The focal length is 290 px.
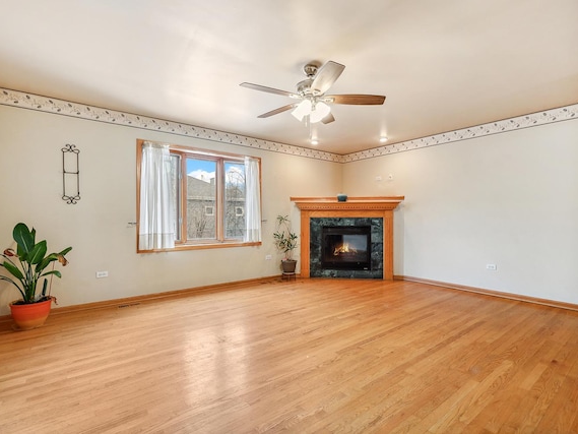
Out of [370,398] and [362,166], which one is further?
[362,166]

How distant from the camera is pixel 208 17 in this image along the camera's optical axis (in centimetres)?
210

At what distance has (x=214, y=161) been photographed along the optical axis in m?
5.12

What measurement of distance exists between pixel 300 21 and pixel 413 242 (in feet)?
14.7

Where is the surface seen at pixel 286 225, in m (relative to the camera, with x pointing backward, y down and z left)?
(-5.80, 0.16, 0.04)

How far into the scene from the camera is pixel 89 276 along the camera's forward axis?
381 cm

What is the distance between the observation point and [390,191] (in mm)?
5880

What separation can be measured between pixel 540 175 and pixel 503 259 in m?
1.31

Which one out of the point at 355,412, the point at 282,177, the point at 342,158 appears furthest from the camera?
the point at 342,158

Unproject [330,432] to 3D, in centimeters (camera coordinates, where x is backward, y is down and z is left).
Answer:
(-162, 121, -23)

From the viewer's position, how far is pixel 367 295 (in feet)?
14.6

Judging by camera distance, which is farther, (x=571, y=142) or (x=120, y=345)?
(x=571, y=142)

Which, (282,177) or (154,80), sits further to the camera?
(282,177)

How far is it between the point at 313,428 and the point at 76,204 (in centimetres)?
381

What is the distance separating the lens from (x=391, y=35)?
7.50ft

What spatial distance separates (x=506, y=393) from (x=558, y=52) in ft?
9.37

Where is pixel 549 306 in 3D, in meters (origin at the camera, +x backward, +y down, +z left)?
(-3.92, 1.22, -3.54)

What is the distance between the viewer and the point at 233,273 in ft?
16.7

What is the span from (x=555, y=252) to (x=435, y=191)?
1869mm

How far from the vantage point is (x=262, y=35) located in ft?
7.53

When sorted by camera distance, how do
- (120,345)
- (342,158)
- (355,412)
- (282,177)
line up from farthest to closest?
(342,158), (282,177), (120,345), (355,412)

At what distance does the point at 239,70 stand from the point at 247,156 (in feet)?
8.01

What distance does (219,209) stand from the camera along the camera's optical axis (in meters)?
5.16
